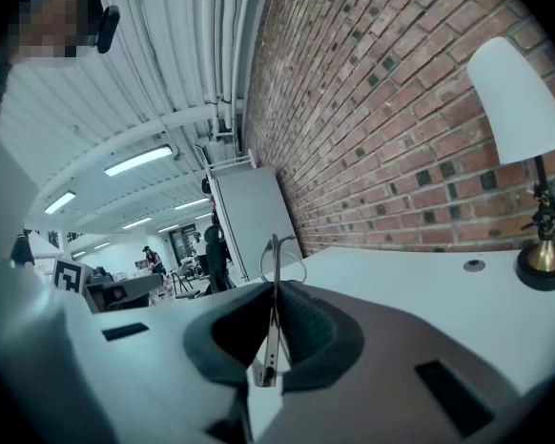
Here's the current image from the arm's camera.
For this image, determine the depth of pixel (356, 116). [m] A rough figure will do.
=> 0.42
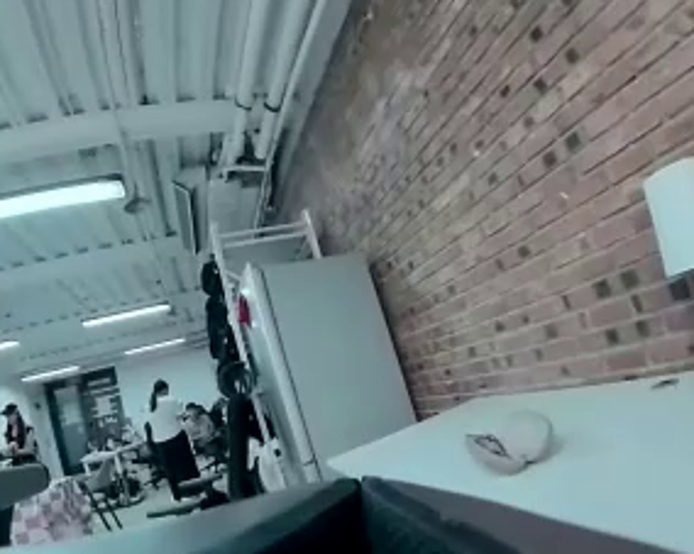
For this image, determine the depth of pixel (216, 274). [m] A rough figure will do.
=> 1.97
